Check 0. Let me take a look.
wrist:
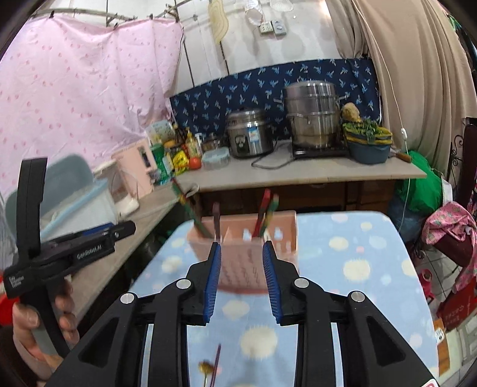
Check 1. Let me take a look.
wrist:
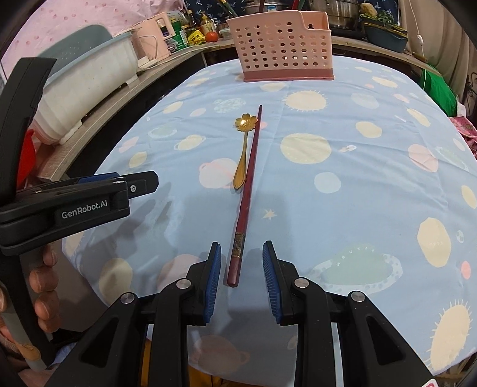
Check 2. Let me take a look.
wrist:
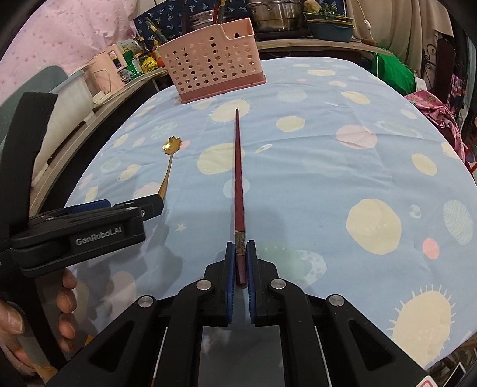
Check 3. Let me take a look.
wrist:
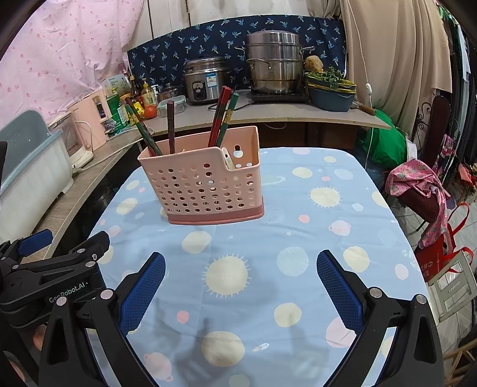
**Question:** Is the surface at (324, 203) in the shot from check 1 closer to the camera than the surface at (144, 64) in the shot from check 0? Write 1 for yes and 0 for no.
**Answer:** 1

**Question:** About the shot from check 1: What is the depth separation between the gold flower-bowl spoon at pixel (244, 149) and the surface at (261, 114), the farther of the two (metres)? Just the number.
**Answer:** 0.037

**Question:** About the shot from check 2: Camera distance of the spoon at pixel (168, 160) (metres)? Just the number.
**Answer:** 0.230

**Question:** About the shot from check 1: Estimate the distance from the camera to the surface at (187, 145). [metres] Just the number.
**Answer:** 0.239

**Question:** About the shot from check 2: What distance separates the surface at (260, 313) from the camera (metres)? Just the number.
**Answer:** 0.058

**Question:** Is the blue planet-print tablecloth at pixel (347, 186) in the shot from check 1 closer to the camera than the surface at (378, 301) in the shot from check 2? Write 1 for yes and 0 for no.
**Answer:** 0

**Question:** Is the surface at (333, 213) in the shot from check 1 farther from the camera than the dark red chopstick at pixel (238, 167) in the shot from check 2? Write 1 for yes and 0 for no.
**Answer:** 0

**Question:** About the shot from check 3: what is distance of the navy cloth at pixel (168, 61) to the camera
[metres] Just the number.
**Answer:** 0.975

